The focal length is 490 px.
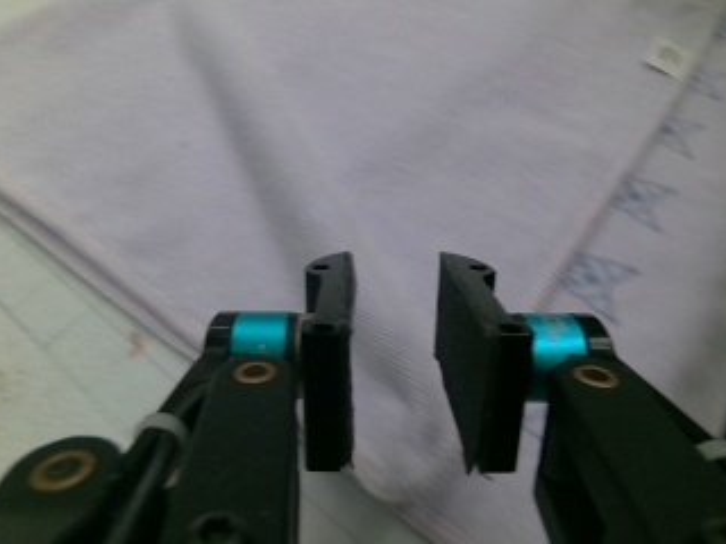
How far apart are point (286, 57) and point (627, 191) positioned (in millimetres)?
186

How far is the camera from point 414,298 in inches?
7.07

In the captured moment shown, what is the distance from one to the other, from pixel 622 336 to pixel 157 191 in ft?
0.625

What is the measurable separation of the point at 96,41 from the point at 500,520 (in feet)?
1.029

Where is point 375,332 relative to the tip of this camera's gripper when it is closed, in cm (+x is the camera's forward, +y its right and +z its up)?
(5.6, -0.2, -1.3)

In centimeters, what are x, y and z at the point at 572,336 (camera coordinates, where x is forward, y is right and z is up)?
(8.2, 3.4, -1.1)

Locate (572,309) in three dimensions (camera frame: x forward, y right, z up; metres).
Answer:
(0.178, 0.075, -0.013)

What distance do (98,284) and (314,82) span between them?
14.9 centimetres

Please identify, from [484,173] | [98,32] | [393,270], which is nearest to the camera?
[393,270]

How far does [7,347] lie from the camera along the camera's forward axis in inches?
6.45

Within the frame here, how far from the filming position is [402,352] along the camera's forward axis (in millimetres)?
166

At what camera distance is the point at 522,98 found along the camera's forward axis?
10.02 inches

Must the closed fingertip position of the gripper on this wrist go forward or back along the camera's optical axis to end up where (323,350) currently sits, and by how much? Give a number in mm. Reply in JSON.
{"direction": "back", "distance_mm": 35}

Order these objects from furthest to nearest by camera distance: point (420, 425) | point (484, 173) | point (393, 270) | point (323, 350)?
1. point (484, 173)
2. point (393, 270)
3. point (420, 425)
4. point (323, 350)

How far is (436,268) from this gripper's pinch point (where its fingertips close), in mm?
78

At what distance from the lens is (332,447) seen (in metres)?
0.083

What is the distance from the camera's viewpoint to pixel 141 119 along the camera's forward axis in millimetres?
238

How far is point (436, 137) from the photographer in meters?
0.234

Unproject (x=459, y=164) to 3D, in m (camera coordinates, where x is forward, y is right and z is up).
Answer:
(0.223, 0.043, 0.048)

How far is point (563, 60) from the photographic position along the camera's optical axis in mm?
276

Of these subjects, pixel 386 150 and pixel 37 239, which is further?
pixel 386 150

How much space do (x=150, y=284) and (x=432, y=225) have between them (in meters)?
0.111

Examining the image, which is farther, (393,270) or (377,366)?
(393,270)

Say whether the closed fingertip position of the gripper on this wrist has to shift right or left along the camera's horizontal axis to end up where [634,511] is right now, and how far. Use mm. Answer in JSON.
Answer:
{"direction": "right", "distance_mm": 22}

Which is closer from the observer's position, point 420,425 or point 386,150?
point 420,425

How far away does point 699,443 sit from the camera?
64 mm

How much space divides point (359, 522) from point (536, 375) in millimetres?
81
